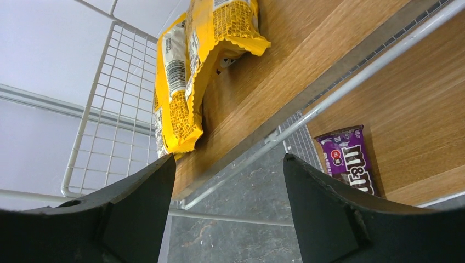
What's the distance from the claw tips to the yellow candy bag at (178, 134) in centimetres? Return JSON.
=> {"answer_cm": 3}
